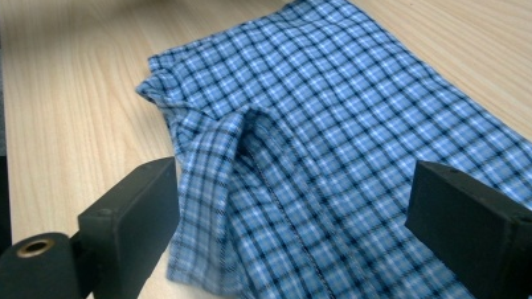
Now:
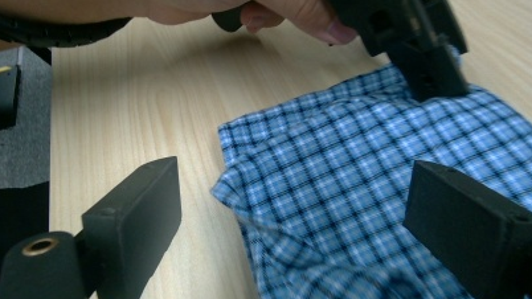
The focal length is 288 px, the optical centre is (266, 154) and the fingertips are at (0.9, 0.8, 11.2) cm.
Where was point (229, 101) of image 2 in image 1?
[156, 45]
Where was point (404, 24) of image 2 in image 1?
out of view
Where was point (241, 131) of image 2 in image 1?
[166, 58]
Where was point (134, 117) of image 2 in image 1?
[77, 68]
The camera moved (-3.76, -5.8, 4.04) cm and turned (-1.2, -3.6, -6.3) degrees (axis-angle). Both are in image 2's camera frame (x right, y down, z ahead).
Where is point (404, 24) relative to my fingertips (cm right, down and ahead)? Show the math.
Match in image 1: out of view, so can't triangulate
Depth by eye ≈ 11.7 cm
Right of the camera = (x - centre x) × depth / focal length = (404 - 266) × 11.7 / 288 = 5.6 cm
Down from the camera = (y - centre y) × depth / focal length = (24 - 154) × 11.7 / 288 = -5.3 cm
Offset = (right, down, depth) - fingertips = (5.6, -5.3, 11.7) - (0.9, 0.8, 11.2) = (4.7, -6.1, 0.5) cm
Would closing now pinch that exact spot? no
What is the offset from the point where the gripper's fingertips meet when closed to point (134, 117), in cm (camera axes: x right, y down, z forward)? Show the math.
Match in image 1: (77, 68)
Lens distortion: small
Without the rotation = (77, 68) rotated by (1.2, 3.6, 6.3) degrees = (111, 46)
Shift in y = 46 - 117 = -71 px
Pixels from centre = 46 - 154 = -108 px
Depth = (focal length × move down - pixels from centre × move ahead) / shift = (288 × (-5.8) - (-108) × 4.04) / (-71) = (-1670.4 - (-436.32)) / (-71) = -1234.08 / (-71) = 17.4 cm
Right of the camera = (x - centre x) × depth / focal length = (134 - 266) × 17.4 / 288 = -8.0 cm
Down from the camera = (y - centre y) × depth / focal length = (117 - 154) × 17.4 / 288 = -2.2 cm
Offset = (right, down, depth) - fingertips = (-8.0, -2.2, 17.4) - (0.9, 0.8, 11.2) = (-8.9, -3.0, 6.2) cm
Would closing now pinch that exact spot? no
